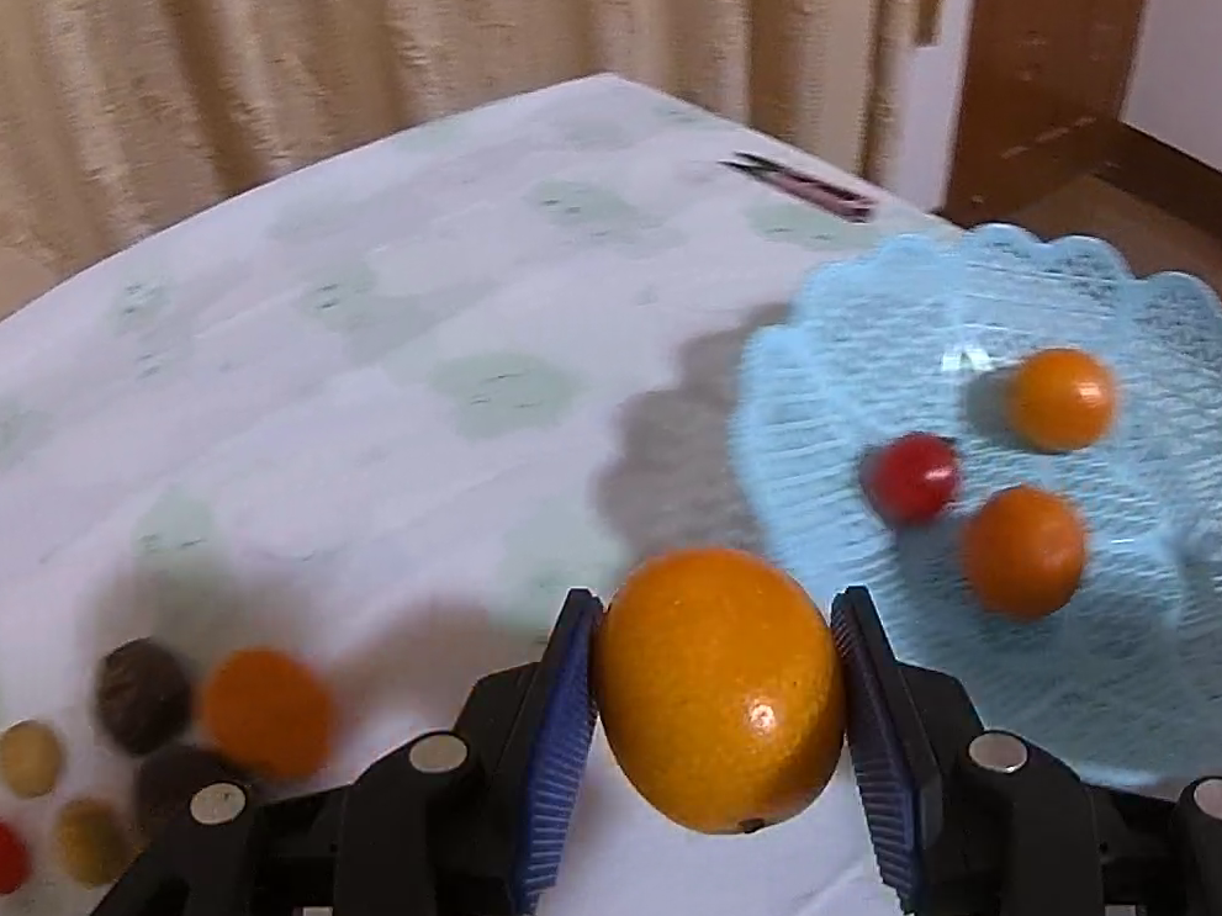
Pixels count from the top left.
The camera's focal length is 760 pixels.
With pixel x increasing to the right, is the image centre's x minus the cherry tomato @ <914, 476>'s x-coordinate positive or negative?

negative

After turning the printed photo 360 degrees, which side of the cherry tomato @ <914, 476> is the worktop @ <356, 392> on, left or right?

left

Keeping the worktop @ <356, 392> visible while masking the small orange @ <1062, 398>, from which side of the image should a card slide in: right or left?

right

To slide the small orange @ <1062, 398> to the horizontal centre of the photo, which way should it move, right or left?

left

